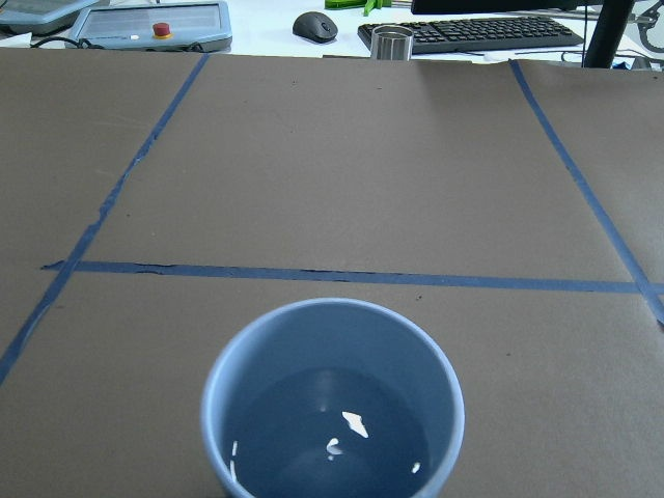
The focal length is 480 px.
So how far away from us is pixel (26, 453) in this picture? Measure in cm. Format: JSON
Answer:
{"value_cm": 23.5}
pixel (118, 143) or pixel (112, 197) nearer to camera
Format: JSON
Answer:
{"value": "pixel (112, 197)"}
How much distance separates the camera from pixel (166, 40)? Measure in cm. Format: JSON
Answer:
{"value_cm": 85.4}
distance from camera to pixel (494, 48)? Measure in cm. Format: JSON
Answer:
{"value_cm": 95.3}
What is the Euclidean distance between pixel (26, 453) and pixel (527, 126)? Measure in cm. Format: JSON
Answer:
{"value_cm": 50.4}
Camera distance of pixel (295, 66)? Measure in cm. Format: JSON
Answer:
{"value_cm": 60.9}
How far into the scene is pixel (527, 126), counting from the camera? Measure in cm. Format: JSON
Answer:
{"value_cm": 50.7}
